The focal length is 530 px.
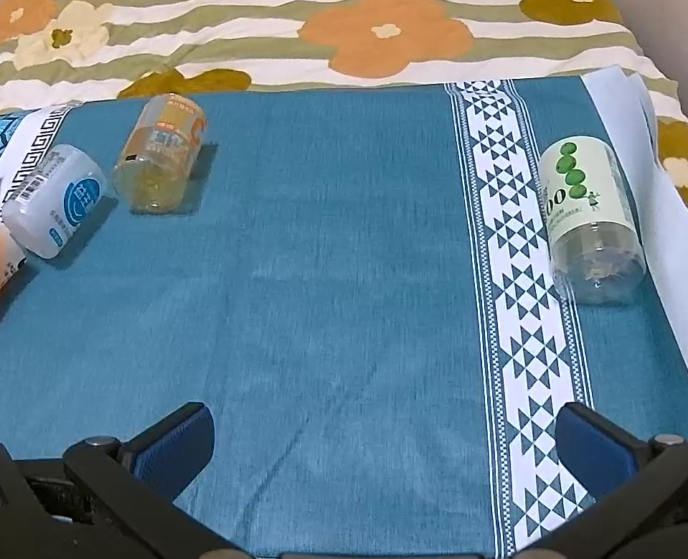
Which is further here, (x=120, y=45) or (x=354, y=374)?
(x=120, y=45)

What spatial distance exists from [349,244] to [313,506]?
0.184 m

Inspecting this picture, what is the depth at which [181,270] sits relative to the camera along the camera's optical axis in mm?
376

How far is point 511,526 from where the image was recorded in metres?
0.268

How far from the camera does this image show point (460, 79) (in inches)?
30.35

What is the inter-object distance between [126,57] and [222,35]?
0.634 ft

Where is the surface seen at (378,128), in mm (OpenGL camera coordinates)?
(29, 131, -449)

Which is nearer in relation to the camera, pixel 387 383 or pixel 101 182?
pixel 387 383

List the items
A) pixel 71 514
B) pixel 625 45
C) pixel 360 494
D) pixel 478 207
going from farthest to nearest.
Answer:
pixel 625 45 > pixel 478 207 > pixel 360 494 > pixel 71 514

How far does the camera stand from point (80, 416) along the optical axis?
1.039 ft

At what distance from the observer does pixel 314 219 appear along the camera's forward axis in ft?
1.299

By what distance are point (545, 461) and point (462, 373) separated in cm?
7.6

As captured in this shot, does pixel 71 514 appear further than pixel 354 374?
No

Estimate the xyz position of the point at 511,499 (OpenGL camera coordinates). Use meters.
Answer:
(0.094, -0.126, -0.277)

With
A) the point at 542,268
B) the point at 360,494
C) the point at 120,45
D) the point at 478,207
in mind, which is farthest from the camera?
the point at 120,45

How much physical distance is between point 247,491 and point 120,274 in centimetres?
19.0

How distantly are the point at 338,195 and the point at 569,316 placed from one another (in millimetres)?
194

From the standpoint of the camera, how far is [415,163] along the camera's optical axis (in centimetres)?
42.3

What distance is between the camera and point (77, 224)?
1.277 ft

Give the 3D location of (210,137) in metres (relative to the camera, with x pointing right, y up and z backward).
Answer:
(-0.120, 0.126, -0.455)

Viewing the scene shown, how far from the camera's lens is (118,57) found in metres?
0.893

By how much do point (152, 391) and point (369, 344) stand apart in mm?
144

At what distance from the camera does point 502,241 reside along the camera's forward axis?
376 mm
